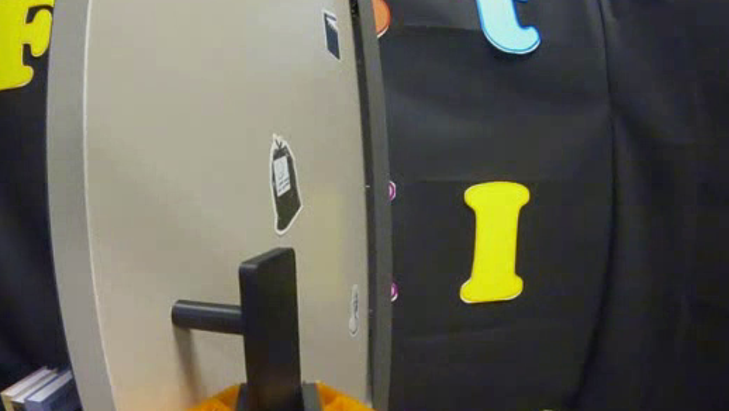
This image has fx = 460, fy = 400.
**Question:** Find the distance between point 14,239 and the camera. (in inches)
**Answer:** 31.8

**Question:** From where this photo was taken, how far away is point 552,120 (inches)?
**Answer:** 42.0

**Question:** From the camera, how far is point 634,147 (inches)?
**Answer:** 41.1

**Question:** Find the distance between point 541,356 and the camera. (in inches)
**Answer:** 44.1

